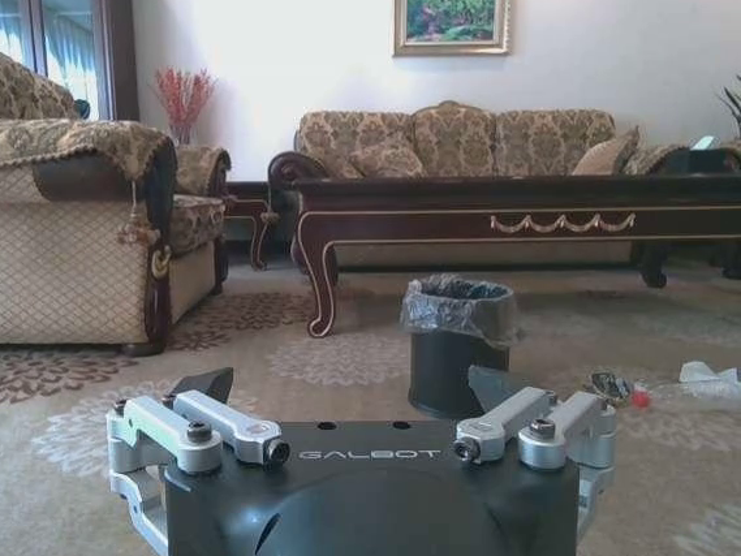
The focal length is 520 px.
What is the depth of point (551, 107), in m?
3.63
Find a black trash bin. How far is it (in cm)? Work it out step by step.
Position in the image: (461, 323)
Edge pixels: (412, 347), (509, 347)
Apparent size = 509 − 412 = 97 px
True size ≈ 20.5 cm
Depth = focal length × true size / apparent size = 520 × 20.5 / 97 = 109.9 cm
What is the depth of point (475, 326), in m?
1.04
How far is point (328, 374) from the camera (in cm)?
138.2
